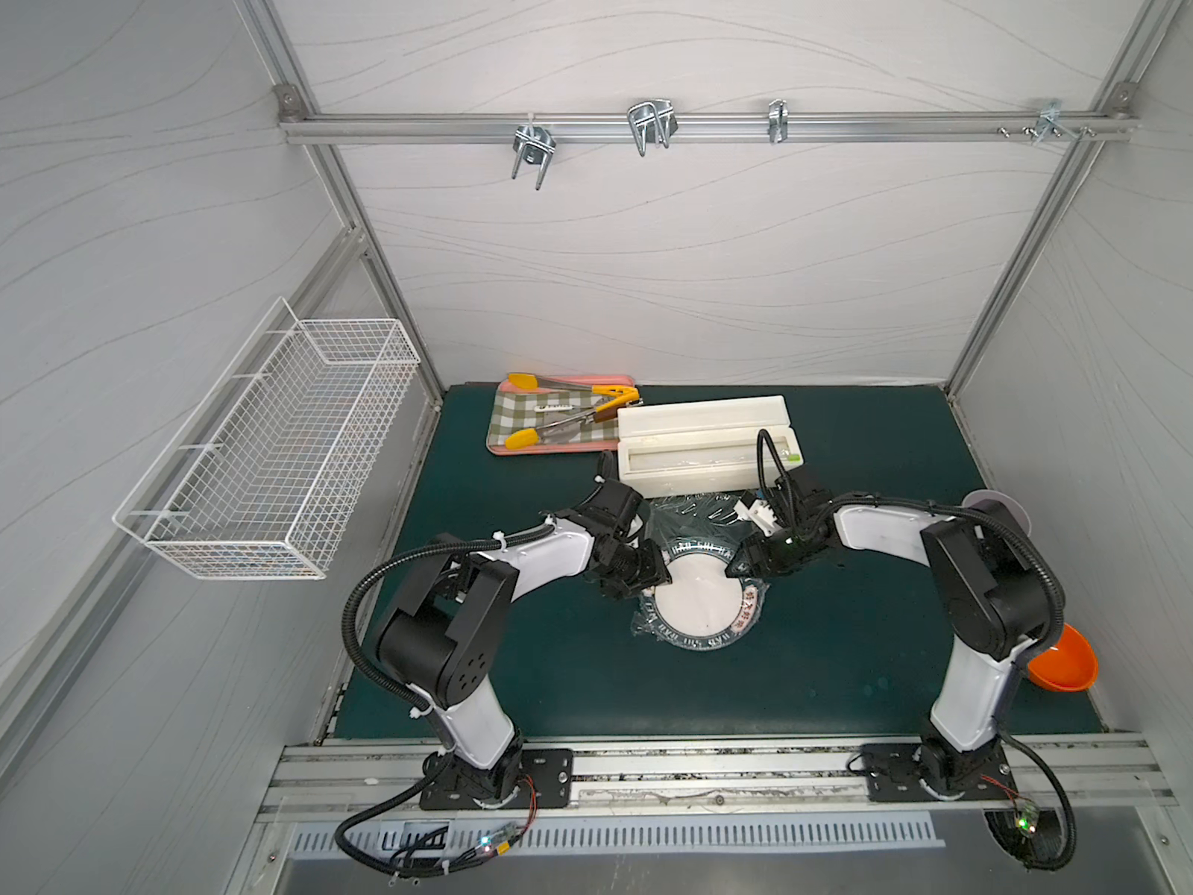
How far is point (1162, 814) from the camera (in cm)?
72.7
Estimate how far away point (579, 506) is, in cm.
76.9
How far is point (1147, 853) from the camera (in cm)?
70.4
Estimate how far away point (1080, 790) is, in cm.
74.5
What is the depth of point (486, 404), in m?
1.179
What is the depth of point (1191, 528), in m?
0.710
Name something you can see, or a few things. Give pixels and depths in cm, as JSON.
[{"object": "yellow handled tongs", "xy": [606, 401], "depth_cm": 116.4}, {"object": "white wire basket", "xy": [258, 482], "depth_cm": 68.0}, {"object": "pink tray checkered cloth", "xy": [557, 416], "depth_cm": 117.2}, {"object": "white slotted vent strip", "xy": [927, 828], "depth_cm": 71.3}]
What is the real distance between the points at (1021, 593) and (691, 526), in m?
0.558
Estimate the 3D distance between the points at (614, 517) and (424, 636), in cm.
32.0
